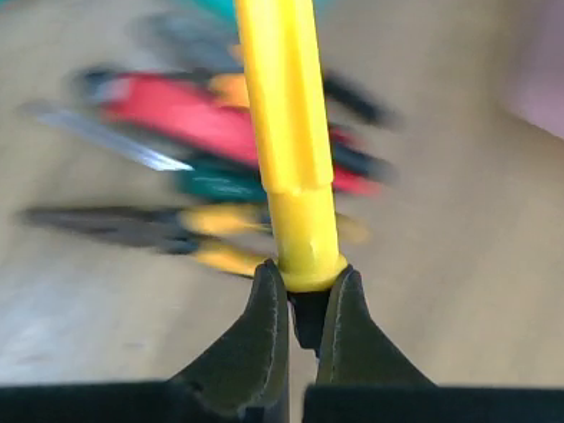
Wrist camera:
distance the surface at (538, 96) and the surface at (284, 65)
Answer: Around 10.7 in, point to point.
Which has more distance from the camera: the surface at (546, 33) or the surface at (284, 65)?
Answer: The surface at (546, 33), by depth.
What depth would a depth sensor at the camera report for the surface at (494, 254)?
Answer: Its depth is about 15.1 in.
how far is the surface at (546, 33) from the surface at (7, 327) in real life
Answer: Close to 13.5 in.
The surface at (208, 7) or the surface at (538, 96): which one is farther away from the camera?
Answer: The more distant is the surface at (538, 96).
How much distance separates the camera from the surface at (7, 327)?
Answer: I'd say 11.5 in.
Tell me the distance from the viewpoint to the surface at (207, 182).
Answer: About 11.6 in.
